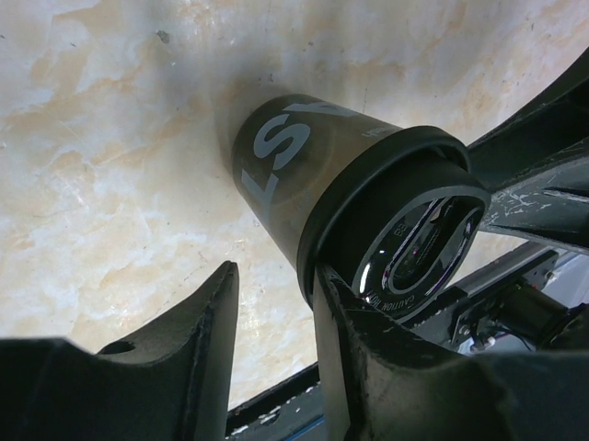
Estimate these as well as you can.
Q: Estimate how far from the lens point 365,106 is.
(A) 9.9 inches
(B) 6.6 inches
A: (A) 9.9 inches
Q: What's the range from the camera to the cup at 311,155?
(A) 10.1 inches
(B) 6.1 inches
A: (B) 6.1 inches
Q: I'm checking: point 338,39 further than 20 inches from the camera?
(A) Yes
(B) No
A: (B) No
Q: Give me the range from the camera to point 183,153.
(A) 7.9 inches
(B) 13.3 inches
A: (A) 7.9 inches
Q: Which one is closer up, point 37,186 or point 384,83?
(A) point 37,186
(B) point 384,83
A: (A) point 37,186
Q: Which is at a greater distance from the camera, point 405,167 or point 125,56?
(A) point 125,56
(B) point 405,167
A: (A) point 125,56
